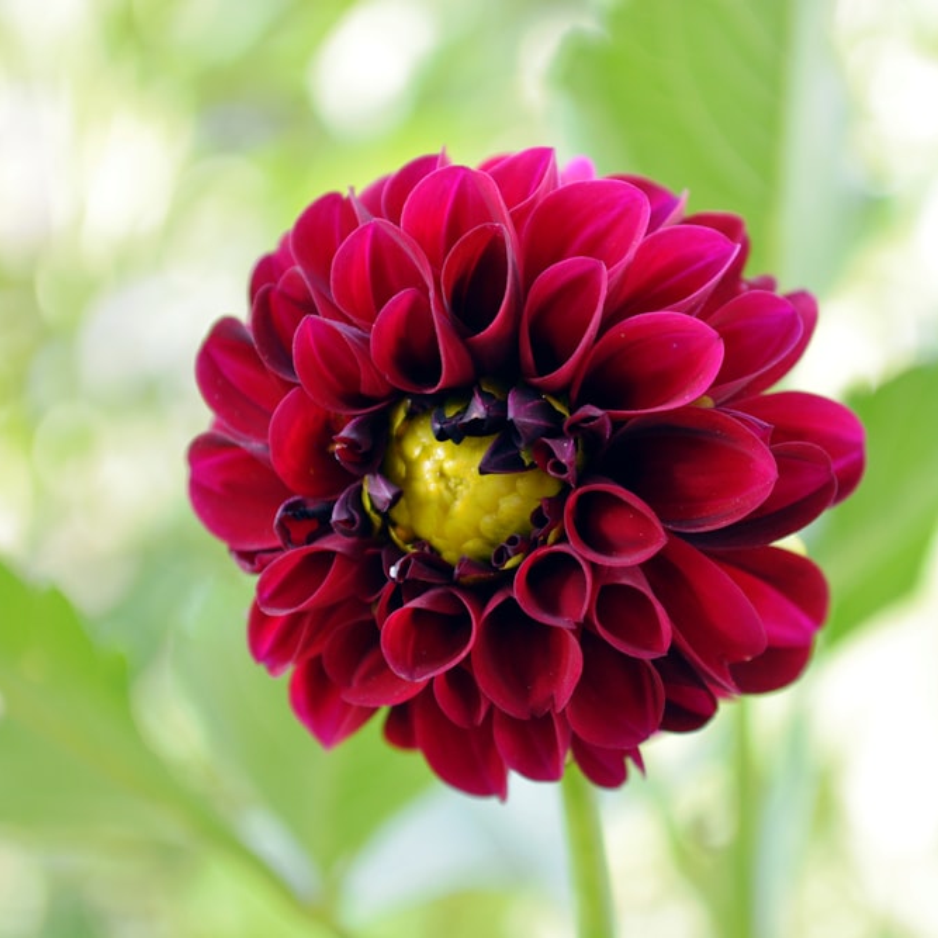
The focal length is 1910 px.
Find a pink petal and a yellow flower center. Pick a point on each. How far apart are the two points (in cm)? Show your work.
Pink petal: at (692, 467), depth ≈ 27.0 cm
Yellow flower center: at (456, 491), depth ≈ 27.4 cm
Offset across the image ≈ 3.4 cm
Depth offset = 27.4 - 27.0 = 0.4 cm
Distance = √(offset across the image² + depth offset²) = √(3.4² + 0.4²) = 3.4 cm
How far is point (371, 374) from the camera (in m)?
0.272
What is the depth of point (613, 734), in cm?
26.3
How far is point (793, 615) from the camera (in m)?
0.278
